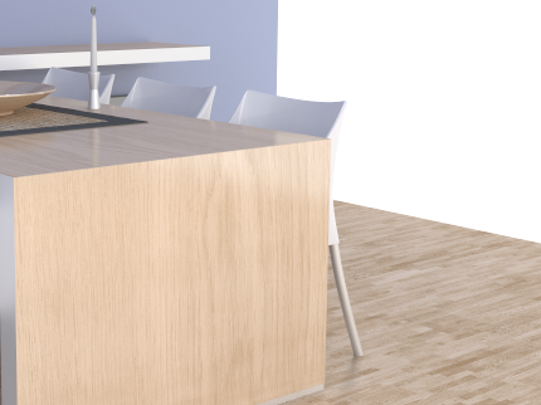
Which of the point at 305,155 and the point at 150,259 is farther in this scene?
the point at 305,155

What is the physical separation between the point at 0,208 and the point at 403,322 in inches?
70.9

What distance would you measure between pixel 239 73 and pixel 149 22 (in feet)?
2.22

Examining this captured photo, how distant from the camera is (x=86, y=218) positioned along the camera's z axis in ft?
8.36

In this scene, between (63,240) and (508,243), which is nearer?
(63,240)

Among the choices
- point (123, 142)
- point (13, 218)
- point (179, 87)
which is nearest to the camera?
point (13, 218)

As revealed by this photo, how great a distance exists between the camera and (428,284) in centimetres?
435

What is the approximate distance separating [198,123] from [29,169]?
915 millimetres

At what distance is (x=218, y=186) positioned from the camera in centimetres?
282

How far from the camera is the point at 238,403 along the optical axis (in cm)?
299

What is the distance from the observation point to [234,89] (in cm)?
595

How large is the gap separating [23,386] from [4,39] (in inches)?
109

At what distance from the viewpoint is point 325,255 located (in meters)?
3.14

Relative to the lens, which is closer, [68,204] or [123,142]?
[68,204]

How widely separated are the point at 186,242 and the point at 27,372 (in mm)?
521

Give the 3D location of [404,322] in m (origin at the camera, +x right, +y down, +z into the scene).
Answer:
(0.45, 0.40, 3.86)

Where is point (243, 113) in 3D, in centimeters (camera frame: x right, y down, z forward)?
(-9, -29, 364)

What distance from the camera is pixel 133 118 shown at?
3439 mm

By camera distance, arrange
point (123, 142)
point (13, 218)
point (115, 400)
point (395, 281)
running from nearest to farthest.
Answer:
point (13, 218)
point (115, 400)
point (123, 142)
point (395, 281)

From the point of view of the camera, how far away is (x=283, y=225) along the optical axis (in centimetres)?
300

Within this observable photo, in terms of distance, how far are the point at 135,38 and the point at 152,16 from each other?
151 millimetres

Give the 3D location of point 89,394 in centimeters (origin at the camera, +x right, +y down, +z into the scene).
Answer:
(-43, 45, 264)

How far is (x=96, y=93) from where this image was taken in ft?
12.0
